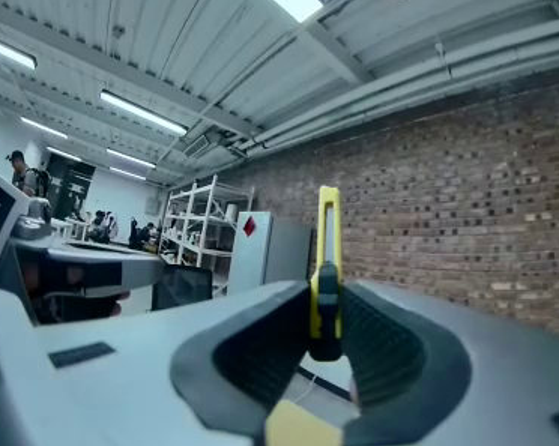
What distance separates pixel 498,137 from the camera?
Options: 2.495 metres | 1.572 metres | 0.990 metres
0.990 metres
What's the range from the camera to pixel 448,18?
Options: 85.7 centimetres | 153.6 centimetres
85.7 centimetres
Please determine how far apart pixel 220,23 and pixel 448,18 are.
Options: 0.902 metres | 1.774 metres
1.774 metres
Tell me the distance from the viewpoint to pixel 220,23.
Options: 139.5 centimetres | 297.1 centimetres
139.5 centimetres
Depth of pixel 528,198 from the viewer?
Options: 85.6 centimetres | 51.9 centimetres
85.6 centimetres
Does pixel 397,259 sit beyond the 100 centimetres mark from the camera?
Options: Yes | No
Yes
